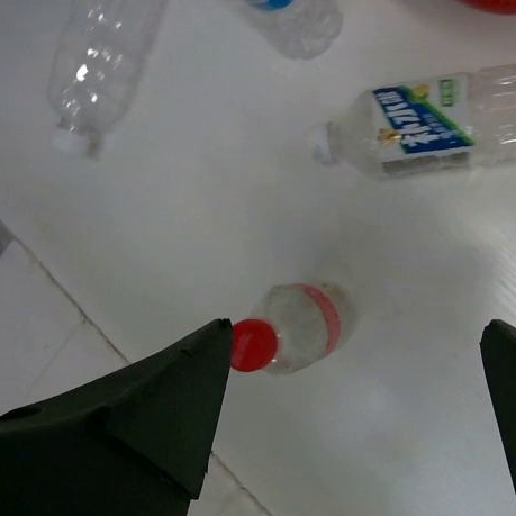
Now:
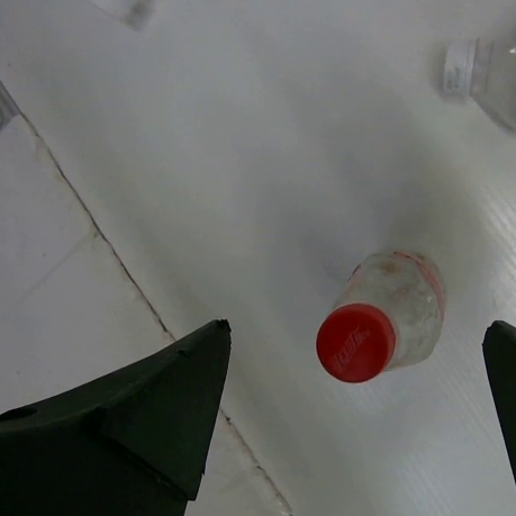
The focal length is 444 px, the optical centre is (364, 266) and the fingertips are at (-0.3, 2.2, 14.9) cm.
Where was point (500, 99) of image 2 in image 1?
[355, 159]
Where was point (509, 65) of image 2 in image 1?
[350, 137]
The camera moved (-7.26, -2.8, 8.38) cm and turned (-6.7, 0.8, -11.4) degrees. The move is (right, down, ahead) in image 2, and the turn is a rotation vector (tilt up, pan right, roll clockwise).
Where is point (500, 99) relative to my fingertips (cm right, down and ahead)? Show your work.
Same point in image 1: (355, 159)
Lens distortion: small
Corrected for the turn = (355, 159) rotated by (6.7, -0.8, 11.4) degrees = (376, 102)
Parallax in x = 376 − 500 = -124 px
Pixels from centre = 376 − 364 = 12 px
Depth = (focal length × move right − pixels from centre × move ahead) / parallax = (444 × (-7.26) − 12 × 8.38) / (-124) = (-3223.44 − 100.56) / (-124) = -3324 / (-124) = 26.8 cm
Right of the camera ≈ 8.3 cm
Down from the camera ≈ -10.2 cm
Offset = (right, down, depth) − fingertips = (8.3, -10.2, 26.8) − (-0.3, 2.2, 14.9) = (8.6, -12.4, 11.9) cm
Between the fingers? no
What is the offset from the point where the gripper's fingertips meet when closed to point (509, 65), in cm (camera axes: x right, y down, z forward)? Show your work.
Same point in image 1: (350, 137)
Lens distortion: small
Corrected for the turn = (350, 137) rotated by (6.7, -0.8, 11.4) degrees = (375, 78)
Parallax in x = 375 − 509 = -134 px
Pixels from centre = 375 − 364 = 11 px
Depth = (focal length × move right − pixels from centre × move ahead) / parallax = (444 × (-7.26) − 11 × 8.38) / (-134) = (-3223.44 − 92.18) / (-134) = -3315.62 / (-134) = 24.7 cm
Right of the camera ≈ 8.2 cm
Down from the camera ≈ -11.3 cm
Offset = (right, down, depth) − fingertips = (8.2, -11.3, 24.7) − (-0.3, 2.2, 14.9) = (8.5, -13.5, 9.8) cm
Between the fingers? no
